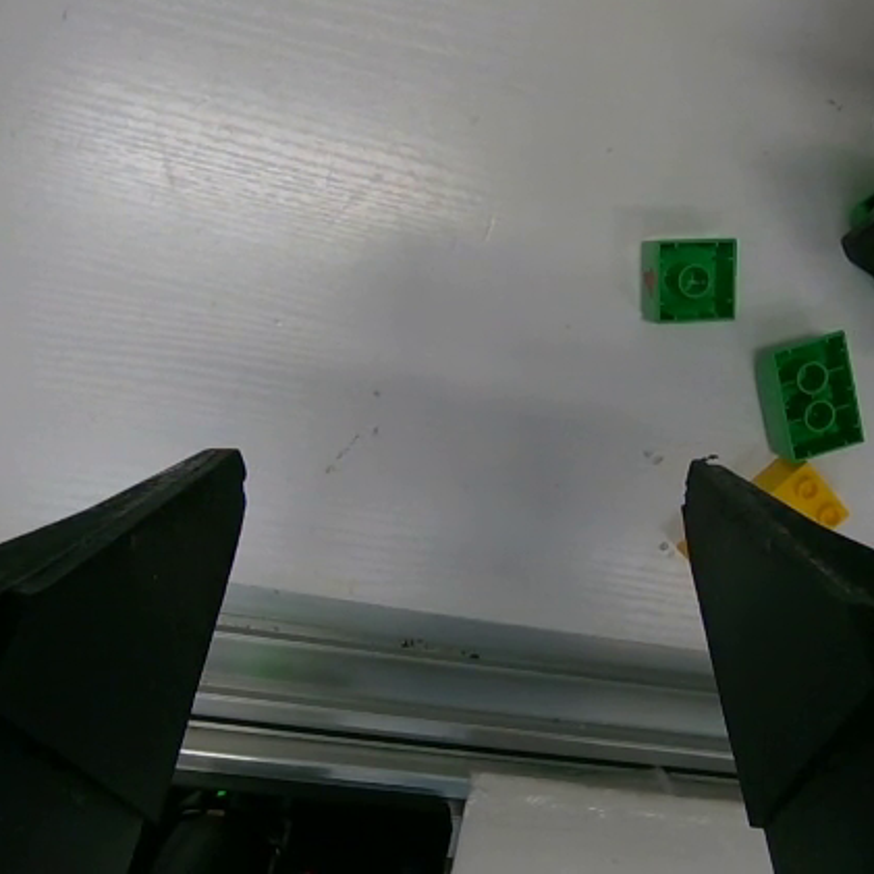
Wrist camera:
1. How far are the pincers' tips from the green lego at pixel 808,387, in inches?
Roughly 8.8 in.
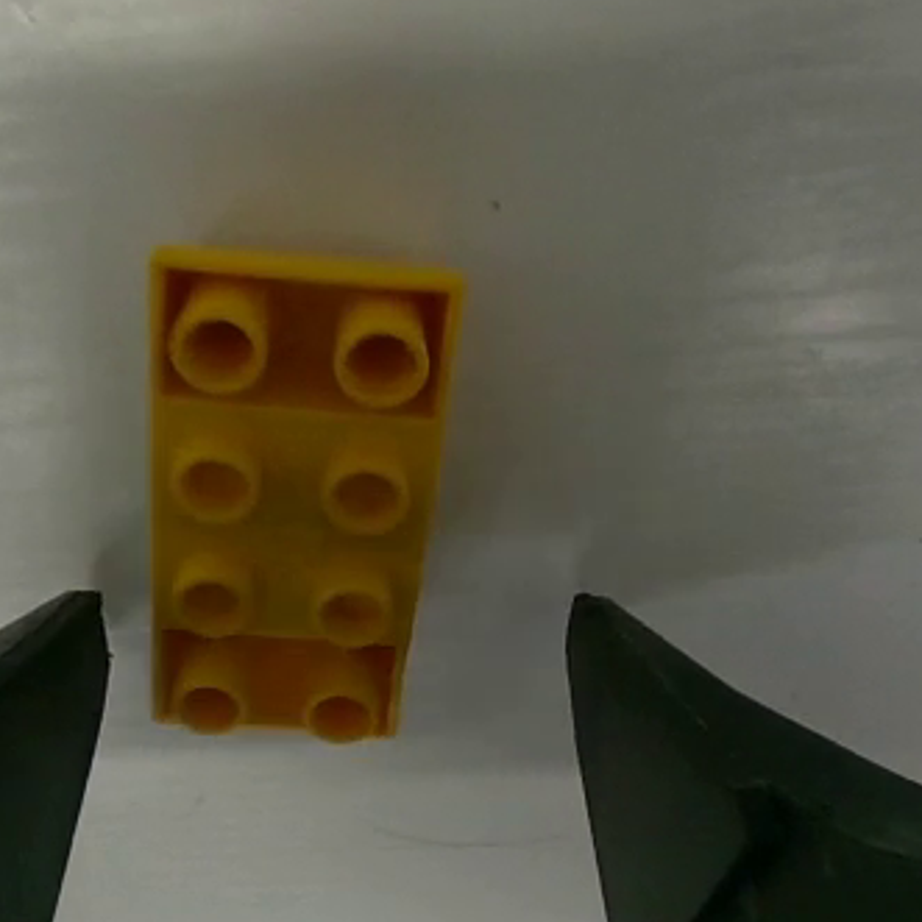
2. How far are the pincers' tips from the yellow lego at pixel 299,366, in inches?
Roughly 1.9 in.
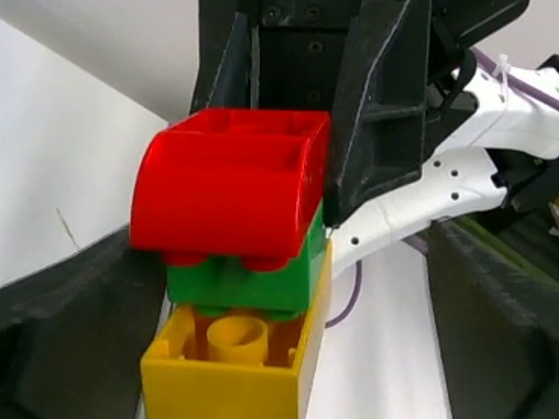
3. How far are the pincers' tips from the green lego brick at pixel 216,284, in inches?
Roughly 1.2 in.
